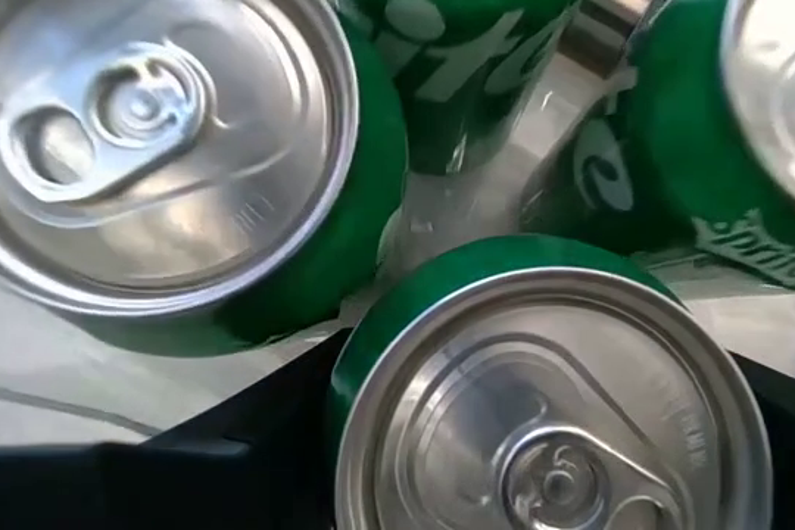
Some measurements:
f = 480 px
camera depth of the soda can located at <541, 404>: 7.0 centimeters.
